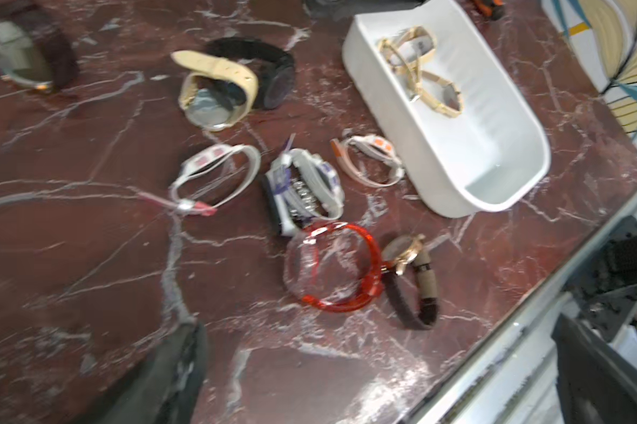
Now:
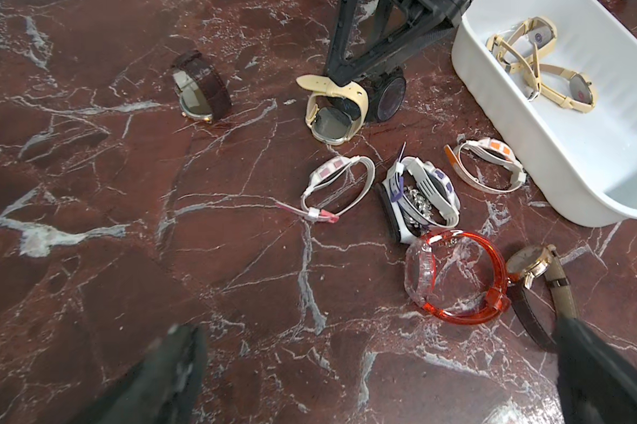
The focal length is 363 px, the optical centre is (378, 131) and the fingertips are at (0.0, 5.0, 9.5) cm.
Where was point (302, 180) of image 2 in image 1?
[171, 169]
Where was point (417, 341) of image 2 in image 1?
[294, 333]
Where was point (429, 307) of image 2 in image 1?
[308, 298]
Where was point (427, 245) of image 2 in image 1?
[310, 238]
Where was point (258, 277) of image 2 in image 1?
[109, 279]
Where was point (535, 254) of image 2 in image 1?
[407, 243]
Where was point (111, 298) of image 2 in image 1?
out of view
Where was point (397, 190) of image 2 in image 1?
[282, 182]
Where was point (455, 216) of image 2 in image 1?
[339, 208]
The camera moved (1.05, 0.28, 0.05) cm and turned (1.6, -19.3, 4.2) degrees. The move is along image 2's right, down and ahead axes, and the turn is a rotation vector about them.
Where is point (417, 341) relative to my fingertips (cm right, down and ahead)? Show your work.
In image 1: (294, 333)
Lens distortion: small, but non-square pixels can throw off triangulation
Depth ≈ 26.2 cm
Right of the camera ≈ 2.8 cm
Down from the camera ≈ 14.2 cm
Offset = (right, down, depth) - fingertips = (2.8, 14.2, 26.2) - (0.0, 5.0, 9.5) = (2.8, 9.2, 16.7) cm
Between the fingers? no
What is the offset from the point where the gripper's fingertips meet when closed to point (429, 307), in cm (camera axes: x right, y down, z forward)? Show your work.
In image 1: (308, 298)
Lens distortion: small
Corrected for the turn = (308, 298) rotated by (-1.6, 19.3, -4.2) degrees = (444, 310)
Parallax in x = 444 - 429 = 15 px
Pixels from centre = 444 - 378 = 66 px
Depth = (focal length * move right - pixels from centre * move ahead) / parallax = (363 * 1.05 - 66 * 0.05) / 15 = (381.15 - 3.3) / 15 = 377.85 / 15 = 25.2 cm
Right of the camera ≈ 3.5 cm
Down from the camera ≈ 11.5 cm
Offset = (right, down, depth) - fingertips = (3.5, 11.5, 25.2) - (0.0, 5.0, 9.5) = (3.5, 6.5, 15.7) cm
Between the fingers? no
